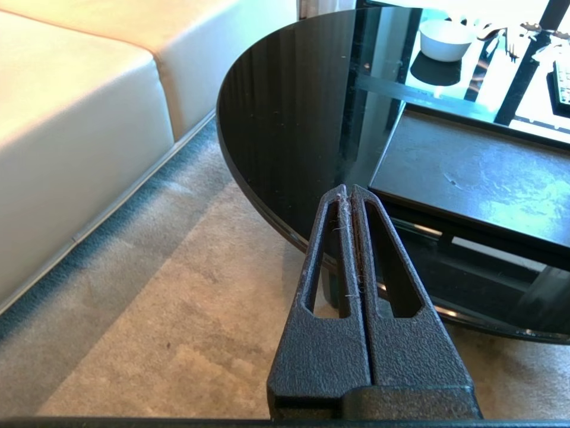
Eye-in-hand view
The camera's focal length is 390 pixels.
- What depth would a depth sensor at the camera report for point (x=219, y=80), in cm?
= 118.9
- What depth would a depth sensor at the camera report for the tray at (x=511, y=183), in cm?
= 53.8
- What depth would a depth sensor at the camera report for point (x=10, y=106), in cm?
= 71.2
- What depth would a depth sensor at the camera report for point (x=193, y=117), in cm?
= 113.7
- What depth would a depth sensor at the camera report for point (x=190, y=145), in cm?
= 132.6
